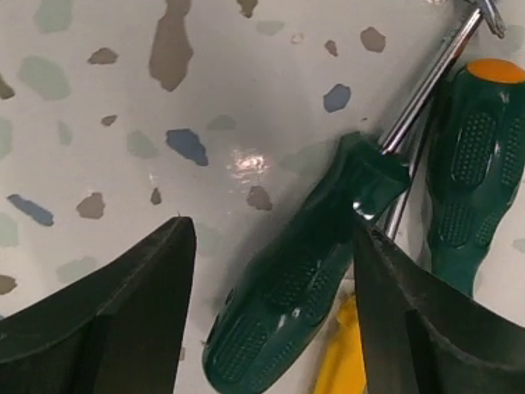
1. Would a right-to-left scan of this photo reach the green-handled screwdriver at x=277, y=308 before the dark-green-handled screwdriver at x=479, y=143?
No.
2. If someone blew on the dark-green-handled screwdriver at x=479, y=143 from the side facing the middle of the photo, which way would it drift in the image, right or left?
Right.
